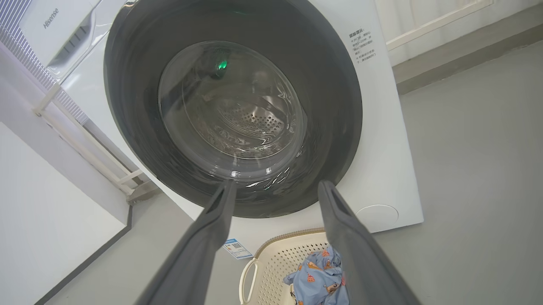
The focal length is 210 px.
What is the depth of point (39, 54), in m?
0.383
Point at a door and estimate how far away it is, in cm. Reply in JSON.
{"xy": [233, 105], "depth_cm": 43.9}
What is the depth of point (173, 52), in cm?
34.9
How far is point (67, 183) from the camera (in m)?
1.196
